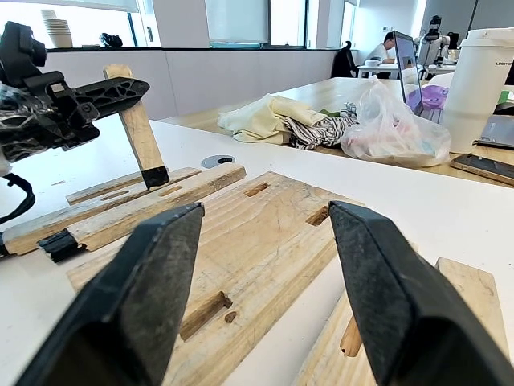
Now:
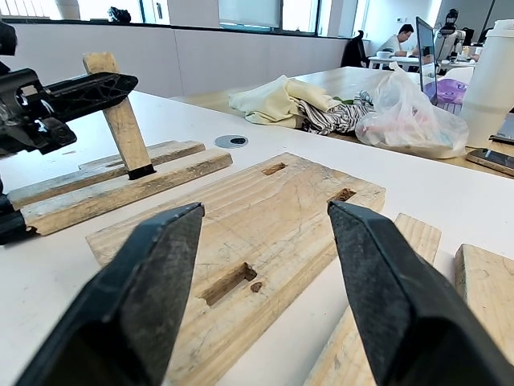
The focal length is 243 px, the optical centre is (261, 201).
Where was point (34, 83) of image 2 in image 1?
moved
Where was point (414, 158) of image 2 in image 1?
[398, 169]
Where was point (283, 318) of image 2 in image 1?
[260, 346]
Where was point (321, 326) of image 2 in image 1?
[298, 352]
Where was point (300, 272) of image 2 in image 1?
[276, 297]
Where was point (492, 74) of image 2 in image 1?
[470, 81]
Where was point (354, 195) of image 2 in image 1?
hidden
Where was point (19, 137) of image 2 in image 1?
moved
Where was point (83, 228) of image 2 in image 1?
[68, 261]
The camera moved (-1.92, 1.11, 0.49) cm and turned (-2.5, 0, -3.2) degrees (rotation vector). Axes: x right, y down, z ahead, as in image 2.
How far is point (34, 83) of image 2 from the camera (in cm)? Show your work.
In image 1: it moved, so can't triangulate
Estimated depth ≈ 19.0 cm
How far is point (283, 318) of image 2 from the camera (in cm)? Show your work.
In image 1: (260, 346)
Lens distortion: small
Without the rotation = (260, 346) rotated by (2.5, 0, 3.2) degrees = (252, 332)
Parallax in x = 252 - 283 = -31 px
Pixels from centre = 252 - 261 = -9 px
Depth = (focal length × move right - pixels from centre × move ahead) / parallax = (243 × (-1.92) - (-9) × 0.49) / (-31) = (-466.56 - (-4.41)) / (-31) = -462.15 / (-31) = 14.9 cm
